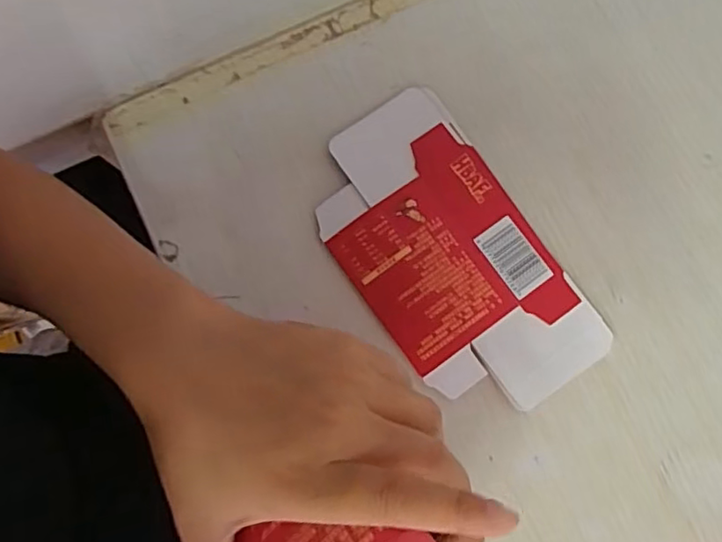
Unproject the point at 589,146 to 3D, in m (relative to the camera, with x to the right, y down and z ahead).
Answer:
(0.144, -0.078, 0.359)

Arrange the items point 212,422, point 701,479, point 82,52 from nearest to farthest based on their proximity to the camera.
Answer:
point 212,422
point 701,479
point 82,52

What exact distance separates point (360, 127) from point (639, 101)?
0.589 ft

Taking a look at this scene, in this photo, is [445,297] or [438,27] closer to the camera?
[445,297]

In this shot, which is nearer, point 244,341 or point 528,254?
point 244,341

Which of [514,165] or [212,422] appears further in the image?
[514,165]

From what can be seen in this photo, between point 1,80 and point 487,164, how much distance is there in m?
0.31

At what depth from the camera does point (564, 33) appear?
37.3 cm

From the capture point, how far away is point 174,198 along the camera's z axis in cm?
37.8

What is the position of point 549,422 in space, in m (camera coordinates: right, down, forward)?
(0.108, 0.086, 0.331)

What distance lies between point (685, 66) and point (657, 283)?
0.15m

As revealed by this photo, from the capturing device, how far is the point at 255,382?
241 mm

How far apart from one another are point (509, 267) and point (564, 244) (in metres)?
0.04

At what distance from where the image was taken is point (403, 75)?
377 millimetres

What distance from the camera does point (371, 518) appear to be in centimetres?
21.0

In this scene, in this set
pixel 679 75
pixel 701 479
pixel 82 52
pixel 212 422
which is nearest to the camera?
pixel 212 422

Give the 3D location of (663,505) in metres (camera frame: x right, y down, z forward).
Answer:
(0.170, 0.131, 0.316)

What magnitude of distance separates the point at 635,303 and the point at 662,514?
0.12 meters

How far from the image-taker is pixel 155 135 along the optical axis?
1.278 ft

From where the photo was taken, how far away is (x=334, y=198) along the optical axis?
0.36 m

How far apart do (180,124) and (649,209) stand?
29.4cm

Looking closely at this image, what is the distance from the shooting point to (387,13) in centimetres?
38.9

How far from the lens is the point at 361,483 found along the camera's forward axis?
0.701ft
